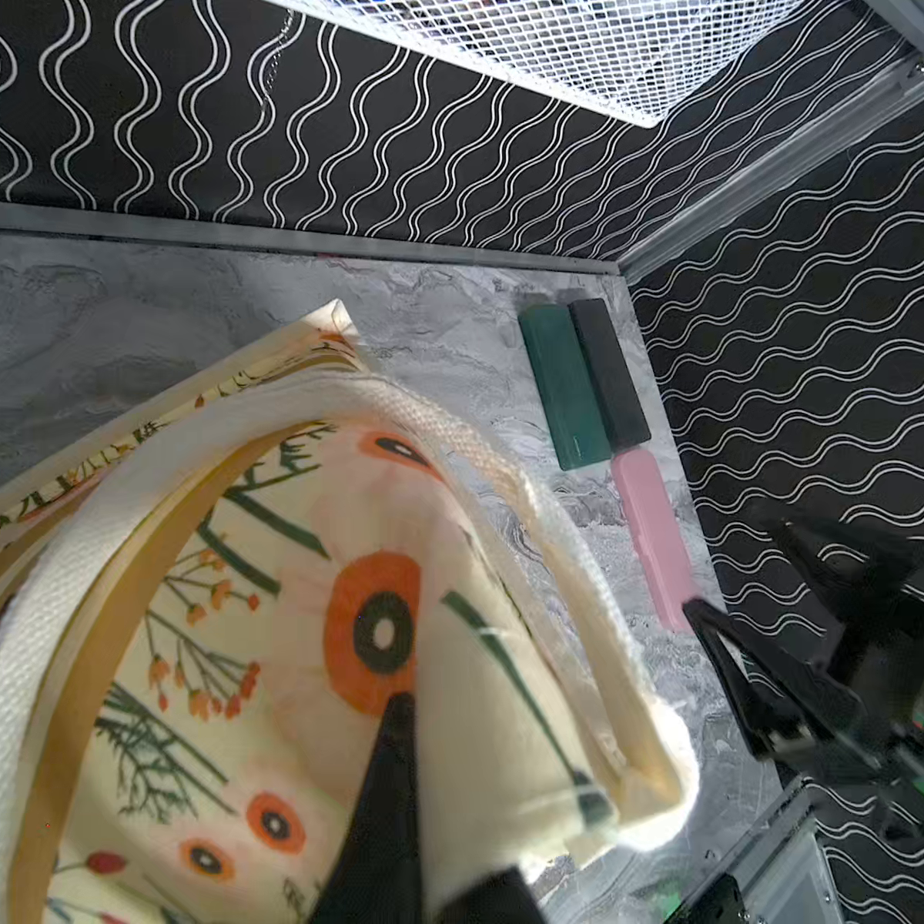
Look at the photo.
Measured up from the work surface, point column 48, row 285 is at 0.0 inches.
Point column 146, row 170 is 1.2 inches above the work surface.
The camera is 17.3 inches above the work surface.
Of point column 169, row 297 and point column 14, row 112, point column 14, row 112 is higher.
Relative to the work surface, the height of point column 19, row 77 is 3.6 inches.
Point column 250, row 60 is 5.7 inches above the work surface.
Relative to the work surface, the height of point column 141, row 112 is 3.3 inches.
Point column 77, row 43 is 4.9 inches above the work surface.
